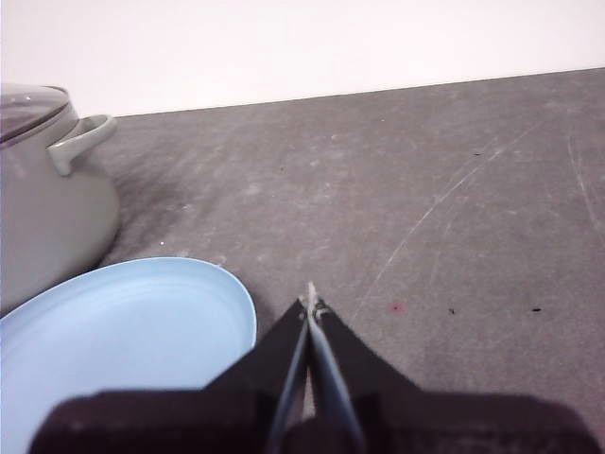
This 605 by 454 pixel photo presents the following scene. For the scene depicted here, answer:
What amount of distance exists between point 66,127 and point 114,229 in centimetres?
10.0

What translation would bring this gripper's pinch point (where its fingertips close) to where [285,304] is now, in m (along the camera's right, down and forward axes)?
(-0.018, 0.033, 0.183)

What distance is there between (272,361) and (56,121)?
0.325m

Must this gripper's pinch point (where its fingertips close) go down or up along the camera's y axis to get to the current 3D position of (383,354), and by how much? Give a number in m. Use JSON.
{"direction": "down", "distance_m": 0.054}

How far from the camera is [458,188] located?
419mm

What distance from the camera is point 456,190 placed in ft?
1.364

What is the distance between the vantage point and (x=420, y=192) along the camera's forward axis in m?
0.425

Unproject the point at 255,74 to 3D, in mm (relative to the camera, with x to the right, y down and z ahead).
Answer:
(-95, -265, 749)

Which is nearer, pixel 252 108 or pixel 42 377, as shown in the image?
pixel 42 377

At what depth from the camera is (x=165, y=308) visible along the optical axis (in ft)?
1.051

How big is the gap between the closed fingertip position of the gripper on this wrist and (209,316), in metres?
0.191

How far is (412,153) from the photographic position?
50.2 centimetres

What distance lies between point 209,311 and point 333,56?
54.2cm

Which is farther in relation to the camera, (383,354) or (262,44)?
(262,44)

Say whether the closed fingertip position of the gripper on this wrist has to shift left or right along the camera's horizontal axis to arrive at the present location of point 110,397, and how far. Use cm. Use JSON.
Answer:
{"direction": "left", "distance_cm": 2.6}

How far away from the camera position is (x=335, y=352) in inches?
3.67

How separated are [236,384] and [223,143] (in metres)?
0.574

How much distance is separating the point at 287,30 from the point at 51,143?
0.485m

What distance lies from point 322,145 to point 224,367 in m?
0.364

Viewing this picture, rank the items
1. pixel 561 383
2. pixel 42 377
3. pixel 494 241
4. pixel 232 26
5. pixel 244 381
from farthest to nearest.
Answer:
1. pixel 232 26
2. pixel 494 241
3. pixel 42 377
4. pixel 561 383
5. pixel 244 381

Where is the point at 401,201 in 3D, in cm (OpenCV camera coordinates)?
(8.9, -2.3, 41.4)

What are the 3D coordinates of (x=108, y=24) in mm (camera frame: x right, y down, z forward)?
(-345, -345, 732)

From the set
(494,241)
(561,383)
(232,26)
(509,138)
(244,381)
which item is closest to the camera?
(244,381)

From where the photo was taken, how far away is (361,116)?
0.633 metres

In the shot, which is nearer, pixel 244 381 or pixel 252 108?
pixel 244 381

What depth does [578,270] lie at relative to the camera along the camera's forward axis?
0.301 meters

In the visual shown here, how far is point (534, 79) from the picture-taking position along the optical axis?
0.661 m
